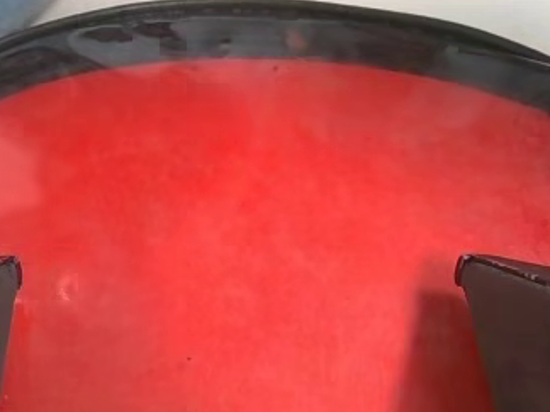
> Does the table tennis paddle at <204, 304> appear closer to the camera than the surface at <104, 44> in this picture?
Yes.
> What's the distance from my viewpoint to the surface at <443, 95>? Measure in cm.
About 14.1 centimeters.
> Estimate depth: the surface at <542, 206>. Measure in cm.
About 12.9 centimeters.
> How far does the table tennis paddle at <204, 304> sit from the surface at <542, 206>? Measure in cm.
About 6.5 centimeters.
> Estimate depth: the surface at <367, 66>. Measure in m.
About 0.145 meters.
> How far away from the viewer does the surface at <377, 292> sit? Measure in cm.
About 11.3 centimeters.
